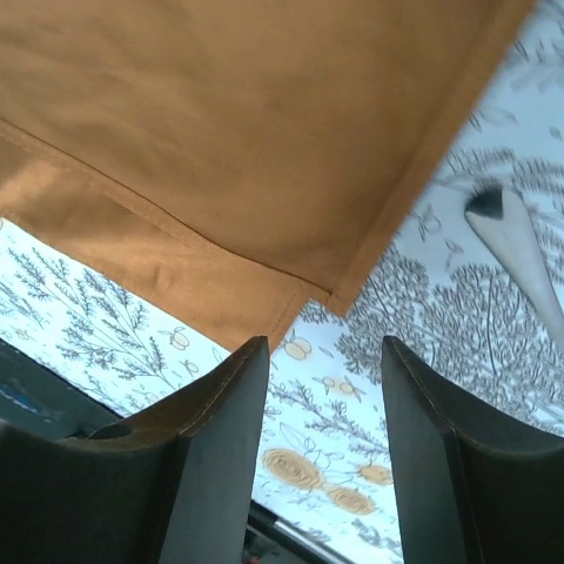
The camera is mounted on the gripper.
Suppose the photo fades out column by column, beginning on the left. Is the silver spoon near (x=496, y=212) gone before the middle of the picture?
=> no
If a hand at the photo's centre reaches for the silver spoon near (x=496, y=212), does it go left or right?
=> right
